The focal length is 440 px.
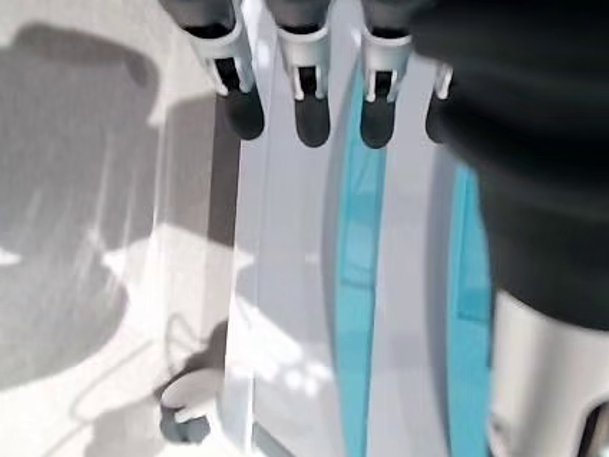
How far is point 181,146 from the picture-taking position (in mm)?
574

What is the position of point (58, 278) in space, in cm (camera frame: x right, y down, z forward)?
(-26.4, 5.7, 50.1)

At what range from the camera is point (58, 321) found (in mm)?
497

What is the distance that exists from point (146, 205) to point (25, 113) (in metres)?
0.141

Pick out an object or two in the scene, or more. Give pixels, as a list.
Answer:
- blue drawer fronts [358,340]

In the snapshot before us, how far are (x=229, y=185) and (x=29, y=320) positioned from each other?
269mm

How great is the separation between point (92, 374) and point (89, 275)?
0.112m

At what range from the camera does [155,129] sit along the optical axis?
56.2cm

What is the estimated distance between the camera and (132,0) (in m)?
0.563

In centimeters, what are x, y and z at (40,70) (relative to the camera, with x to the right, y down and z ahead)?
(-26.9, -15.8, 51.3)

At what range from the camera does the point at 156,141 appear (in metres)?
0.562

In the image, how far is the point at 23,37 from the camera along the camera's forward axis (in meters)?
0.509

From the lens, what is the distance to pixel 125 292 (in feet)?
1.742

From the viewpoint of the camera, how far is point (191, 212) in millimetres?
573

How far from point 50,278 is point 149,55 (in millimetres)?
278
